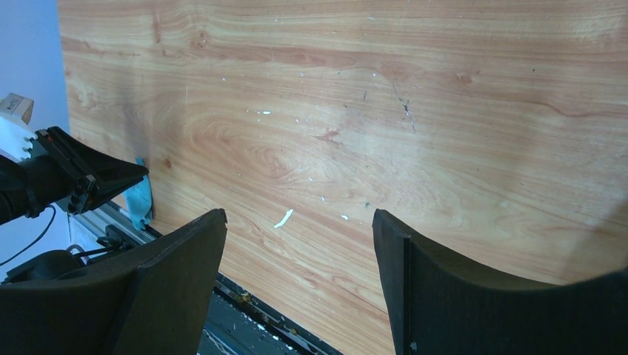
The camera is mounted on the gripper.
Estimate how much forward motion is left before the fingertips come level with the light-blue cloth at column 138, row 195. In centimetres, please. 20.7 centimetres
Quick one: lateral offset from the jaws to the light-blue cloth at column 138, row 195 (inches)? left 10.2 inches
